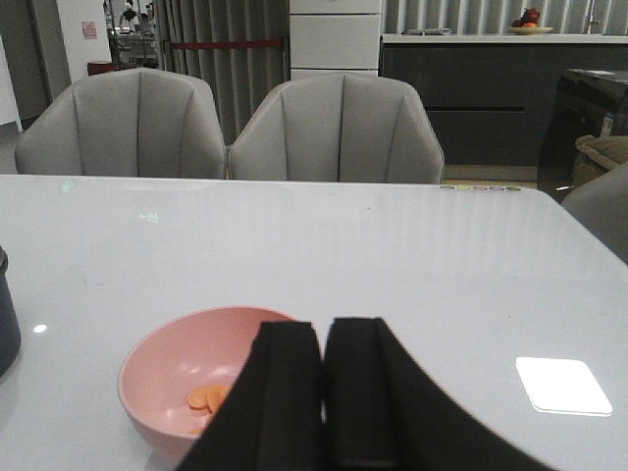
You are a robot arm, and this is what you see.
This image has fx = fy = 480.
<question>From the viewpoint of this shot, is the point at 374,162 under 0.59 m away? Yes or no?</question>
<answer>no</answer>
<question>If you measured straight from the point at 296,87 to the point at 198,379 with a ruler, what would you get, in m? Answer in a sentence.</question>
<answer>The point at 296,87 and the point at 198,379 are 0.970 m apart.</answer>
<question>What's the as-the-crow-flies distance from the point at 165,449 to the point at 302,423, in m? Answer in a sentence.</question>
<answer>The distance of the point at 165,449 from the point at 302,423 is about 0.266 m.</answer>
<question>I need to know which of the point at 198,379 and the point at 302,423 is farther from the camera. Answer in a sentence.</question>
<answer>Between the point at 198,379 and the point at 302,423, the one lying at greater depth is the point at 198,379.</answer>
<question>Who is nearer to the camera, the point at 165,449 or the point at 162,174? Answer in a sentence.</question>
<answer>Looking at the point at 165,449 and the point at 162,174, the camera sits closer to the point at 165,449.</answer>
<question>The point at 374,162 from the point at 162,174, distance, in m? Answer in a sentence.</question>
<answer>As the crow flies, the point at 374,162 to the point at 162,174 is 0.544 m.</answer>
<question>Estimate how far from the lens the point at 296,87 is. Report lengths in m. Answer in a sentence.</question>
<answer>The range from the camera to the point at 296,87 is 1.237 m.</answer>
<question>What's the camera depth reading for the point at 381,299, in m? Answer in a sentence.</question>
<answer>The point at 381,299 lies at roughly 0.528 m from the camera.</answer>
